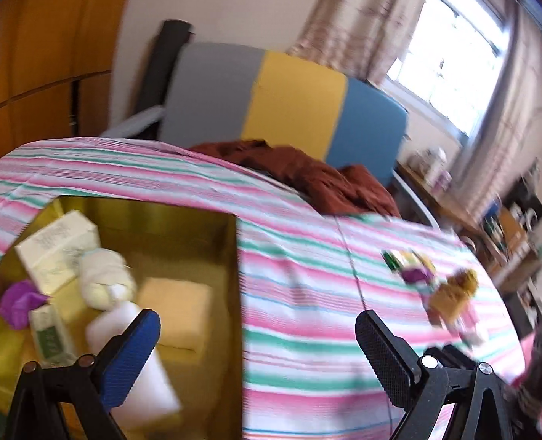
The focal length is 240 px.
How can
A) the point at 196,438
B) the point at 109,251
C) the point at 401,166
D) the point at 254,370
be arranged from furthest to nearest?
the point at 401,166 → the point at 109,251 → the point at 254,370 → the point at 196,438

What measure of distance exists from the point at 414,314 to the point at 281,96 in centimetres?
91.3

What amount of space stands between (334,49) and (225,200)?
1062 millimetres

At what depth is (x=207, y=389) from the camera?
0.525 ft

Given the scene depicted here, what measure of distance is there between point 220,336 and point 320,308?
0.128 metres

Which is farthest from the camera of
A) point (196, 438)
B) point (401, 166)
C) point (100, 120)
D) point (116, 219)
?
point (401, 166)

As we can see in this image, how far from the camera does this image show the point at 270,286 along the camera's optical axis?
10.94 inches

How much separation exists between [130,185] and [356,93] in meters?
0.993

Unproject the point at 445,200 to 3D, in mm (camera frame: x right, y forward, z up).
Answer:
(987, 1053, 137)

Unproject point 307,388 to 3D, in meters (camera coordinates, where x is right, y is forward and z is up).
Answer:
(0.038, 0.179, -0.160)

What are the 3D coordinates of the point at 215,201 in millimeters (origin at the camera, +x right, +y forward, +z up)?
(-93, 391, 33)

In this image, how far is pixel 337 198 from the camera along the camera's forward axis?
46.9cm

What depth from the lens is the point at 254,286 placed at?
270 mm

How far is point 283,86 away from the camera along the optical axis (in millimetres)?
883

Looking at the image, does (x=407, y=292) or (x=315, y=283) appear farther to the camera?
(x=407, y=292)

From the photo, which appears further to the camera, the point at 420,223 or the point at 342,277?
the point at 420,223

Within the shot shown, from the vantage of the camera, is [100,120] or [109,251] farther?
[100,120]

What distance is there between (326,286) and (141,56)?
144.7 cm

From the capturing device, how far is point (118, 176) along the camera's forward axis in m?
0.379

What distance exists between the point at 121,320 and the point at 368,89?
1.194 meters

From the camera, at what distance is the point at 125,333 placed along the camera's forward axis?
7.5 centimetres

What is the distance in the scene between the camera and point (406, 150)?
1309 mm

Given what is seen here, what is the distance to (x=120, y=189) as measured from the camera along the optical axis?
349 mm
